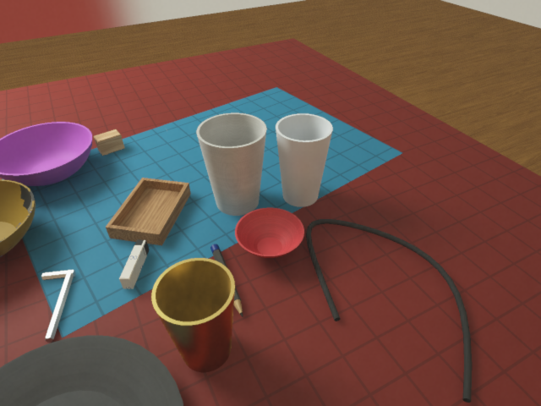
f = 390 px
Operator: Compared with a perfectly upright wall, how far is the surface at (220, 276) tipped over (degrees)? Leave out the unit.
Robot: 6
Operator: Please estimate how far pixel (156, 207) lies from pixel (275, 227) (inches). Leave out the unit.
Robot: 6.6
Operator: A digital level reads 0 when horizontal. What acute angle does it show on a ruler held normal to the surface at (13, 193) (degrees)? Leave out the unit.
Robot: 31
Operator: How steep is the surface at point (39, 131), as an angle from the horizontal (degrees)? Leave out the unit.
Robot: 68
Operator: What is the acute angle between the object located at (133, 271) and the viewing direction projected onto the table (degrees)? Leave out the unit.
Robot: 4
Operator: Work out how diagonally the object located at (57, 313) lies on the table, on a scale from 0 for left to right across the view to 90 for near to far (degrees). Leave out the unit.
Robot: 82
